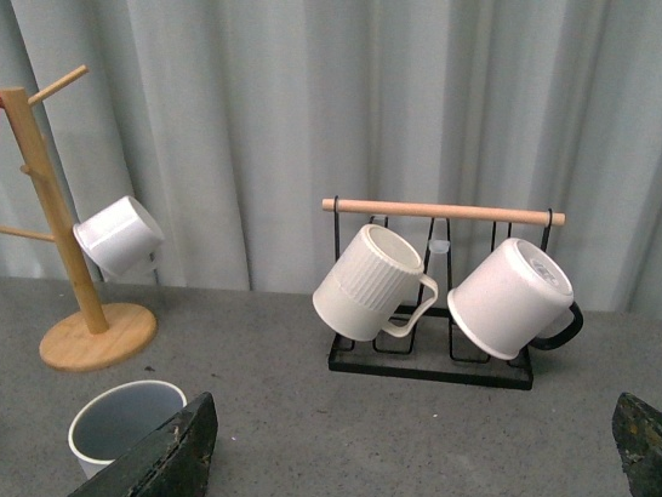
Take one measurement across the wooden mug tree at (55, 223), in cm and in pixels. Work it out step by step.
Actual span ≈ 29.4 cm
Edges: (19, 89), (95, 368)
Span in the image = √((95 - 19)² + (368 - 89)²) = 289 px
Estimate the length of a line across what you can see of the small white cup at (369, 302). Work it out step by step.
Actual span ≈ 11.7 cm
Edges: (344, 336), (412, 246)
Span in the image = √((412 - 344)² + (336 - 246)²) = 113 px
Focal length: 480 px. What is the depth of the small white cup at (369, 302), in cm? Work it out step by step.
Distance from the camera = focal length × actual span / span in the image = 480 × 11.7 / 113 = 49.7 cm
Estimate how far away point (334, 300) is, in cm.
48.4
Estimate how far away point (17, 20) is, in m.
0.527
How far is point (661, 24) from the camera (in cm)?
49.6
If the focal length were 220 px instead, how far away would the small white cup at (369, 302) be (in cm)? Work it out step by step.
Distance from the camera = focal length × actual span / span in the image = 220 × 11.7 / 113 = 22.8 cm
